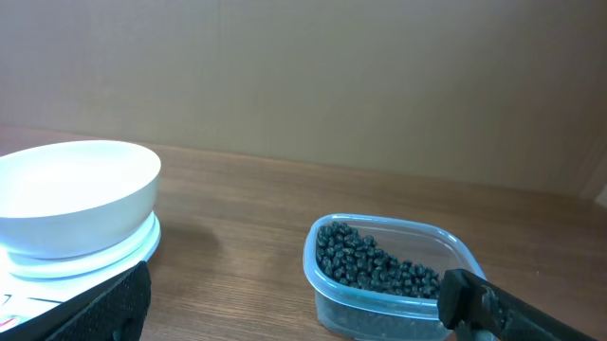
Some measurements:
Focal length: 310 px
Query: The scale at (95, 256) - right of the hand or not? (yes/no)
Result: no
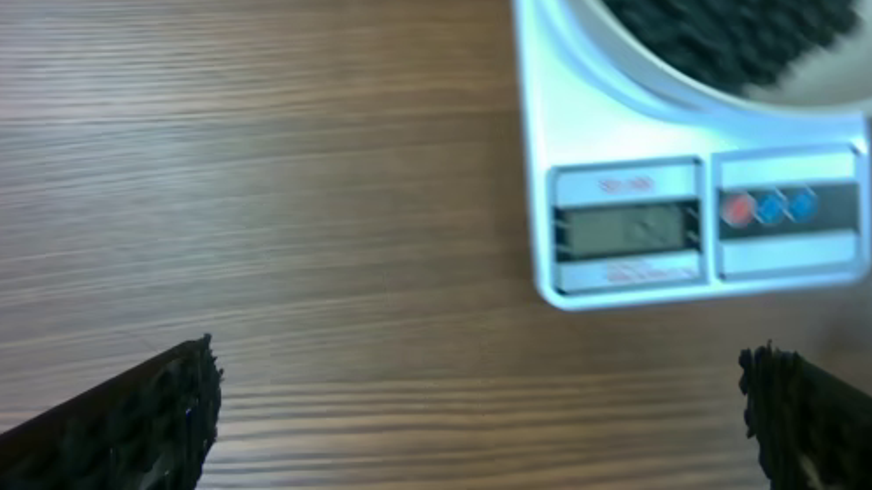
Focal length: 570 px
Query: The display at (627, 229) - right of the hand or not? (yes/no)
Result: yes
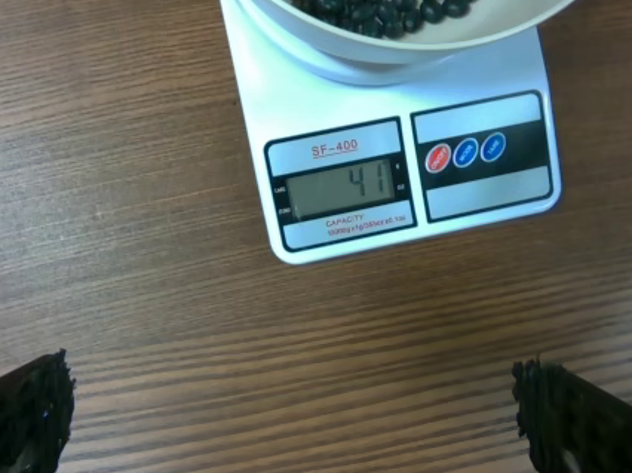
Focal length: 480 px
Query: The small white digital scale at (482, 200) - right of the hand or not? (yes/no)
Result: yes
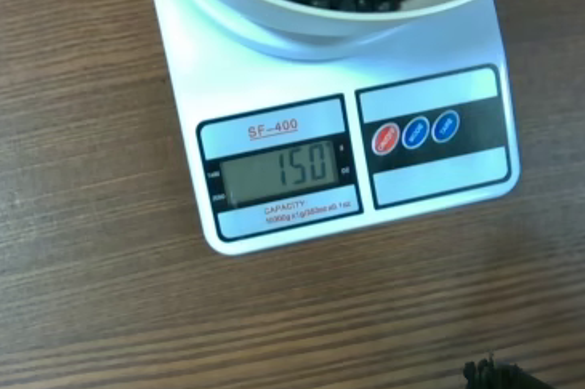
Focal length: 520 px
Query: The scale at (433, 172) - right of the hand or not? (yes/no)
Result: yes
